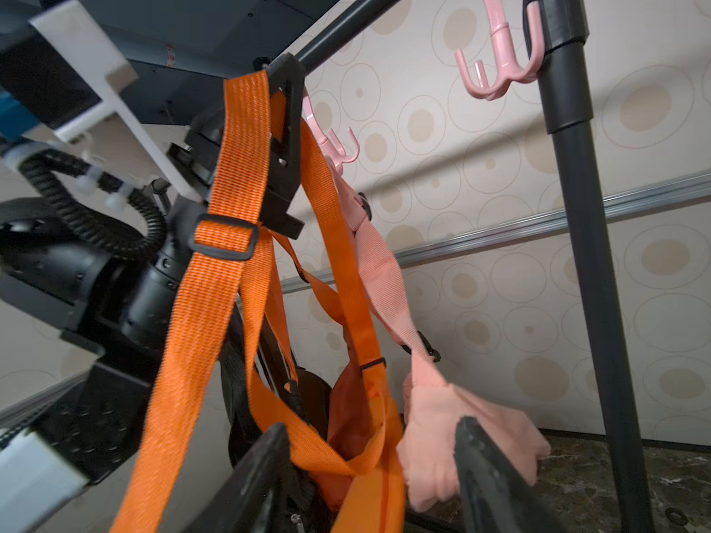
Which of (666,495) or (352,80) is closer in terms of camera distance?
(666,495)

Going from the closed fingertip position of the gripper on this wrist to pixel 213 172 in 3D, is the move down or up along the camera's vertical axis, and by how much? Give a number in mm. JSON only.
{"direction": "up", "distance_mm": 99}

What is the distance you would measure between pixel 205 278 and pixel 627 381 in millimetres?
294

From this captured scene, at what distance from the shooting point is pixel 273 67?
7.74 inches

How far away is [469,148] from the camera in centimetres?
56.1

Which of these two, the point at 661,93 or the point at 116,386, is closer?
the point at 116,386

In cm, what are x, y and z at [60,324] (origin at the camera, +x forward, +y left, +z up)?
(20.2, 18.7, -3.4)

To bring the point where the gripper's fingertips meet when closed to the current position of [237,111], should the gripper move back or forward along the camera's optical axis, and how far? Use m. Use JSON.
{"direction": "forward", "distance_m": 0.078}

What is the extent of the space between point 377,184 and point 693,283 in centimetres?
58.2

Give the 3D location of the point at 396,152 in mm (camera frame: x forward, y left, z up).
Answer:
(639, -91, 230)

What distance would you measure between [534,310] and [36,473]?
0.692 m

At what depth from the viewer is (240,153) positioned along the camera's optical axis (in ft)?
0.558

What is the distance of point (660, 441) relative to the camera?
52.3 centimetres

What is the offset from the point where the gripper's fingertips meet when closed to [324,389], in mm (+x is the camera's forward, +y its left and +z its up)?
(447, 60, -157)

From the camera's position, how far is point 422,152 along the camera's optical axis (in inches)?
23.97

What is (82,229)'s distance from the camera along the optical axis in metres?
0.167

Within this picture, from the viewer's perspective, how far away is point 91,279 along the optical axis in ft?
0.622

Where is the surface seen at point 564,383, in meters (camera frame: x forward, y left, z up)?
(0.605, -0.444, -0.232)

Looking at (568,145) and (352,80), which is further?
(352,80)

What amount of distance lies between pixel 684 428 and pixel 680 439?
25 mm

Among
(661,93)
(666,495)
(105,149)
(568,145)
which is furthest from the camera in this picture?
(666,495)

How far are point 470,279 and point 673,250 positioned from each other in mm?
325

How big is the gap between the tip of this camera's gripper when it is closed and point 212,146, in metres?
0.164

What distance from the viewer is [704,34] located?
364 mm

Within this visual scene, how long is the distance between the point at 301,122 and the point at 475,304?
21.82 inches

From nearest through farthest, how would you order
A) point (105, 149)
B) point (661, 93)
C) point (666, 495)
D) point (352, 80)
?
point (105, 149)
point (661, 93)
point (666, 495)
point (352, 80)

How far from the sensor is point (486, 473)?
0.074 meters
